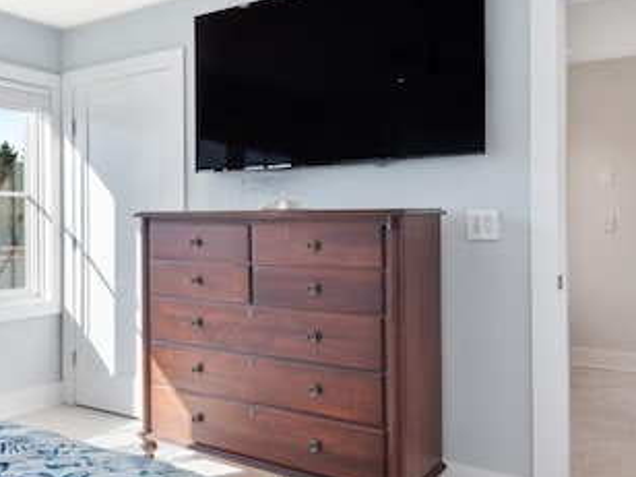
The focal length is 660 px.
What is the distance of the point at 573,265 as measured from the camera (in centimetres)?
571

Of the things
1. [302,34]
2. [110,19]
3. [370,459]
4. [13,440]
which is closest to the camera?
[13,440]

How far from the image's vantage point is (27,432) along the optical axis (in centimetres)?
150

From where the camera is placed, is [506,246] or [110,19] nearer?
[506,246]

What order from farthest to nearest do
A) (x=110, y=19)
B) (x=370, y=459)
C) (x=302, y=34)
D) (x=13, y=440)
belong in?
1. (x=110, y=19)
2. (x=302, y=34)
3. (x=370, y=459)
4. (x=13, y=440)

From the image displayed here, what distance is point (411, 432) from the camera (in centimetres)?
267

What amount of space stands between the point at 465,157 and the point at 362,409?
3.78 feet

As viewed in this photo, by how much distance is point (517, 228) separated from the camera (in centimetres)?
288

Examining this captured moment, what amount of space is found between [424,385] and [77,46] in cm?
291

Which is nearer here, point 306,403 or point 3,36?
point 306,403

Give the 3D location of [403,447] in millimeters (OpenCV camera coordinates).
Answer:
(298, 771, 2563)

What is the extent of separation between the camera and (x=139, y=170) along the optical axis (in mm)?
3800

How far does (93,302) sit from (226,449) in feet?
5.17

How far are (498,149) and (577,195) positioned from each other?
3.02 metres

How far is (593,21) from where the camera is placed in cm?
473

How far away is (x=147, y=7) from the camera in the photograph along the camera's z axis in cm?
374

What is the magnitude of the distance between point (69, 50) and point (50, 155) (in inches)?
27.3

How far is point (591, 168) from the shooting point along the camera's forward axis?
5.61 metres

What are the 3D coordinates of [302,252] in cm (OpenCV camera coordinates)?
(-7, 6, 267)

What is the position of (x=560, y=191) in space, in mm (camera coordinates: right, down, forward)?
(924, -188, 2838)

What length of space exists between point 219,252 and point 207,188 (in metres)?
0.84

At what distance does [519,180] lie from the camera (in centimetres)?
287

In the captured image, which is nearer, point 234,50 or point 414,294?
point 414,294
